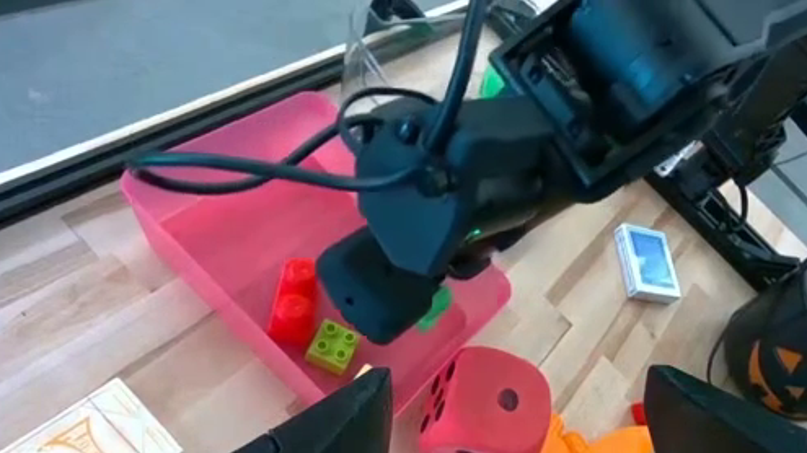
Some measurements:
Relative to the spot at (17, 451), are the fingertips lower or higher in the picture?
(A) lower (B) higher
B
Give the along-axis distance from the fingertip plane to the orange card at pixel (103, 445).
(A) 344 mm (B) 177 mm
B
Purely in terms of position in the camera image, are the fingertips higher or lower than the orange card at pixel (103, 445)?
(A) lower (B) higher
B
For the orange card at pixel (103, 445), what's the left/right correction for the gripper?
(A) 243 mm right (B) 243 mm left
B
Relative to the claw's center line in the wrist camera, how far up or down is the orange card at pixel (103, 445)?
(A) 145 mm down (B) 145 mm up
A
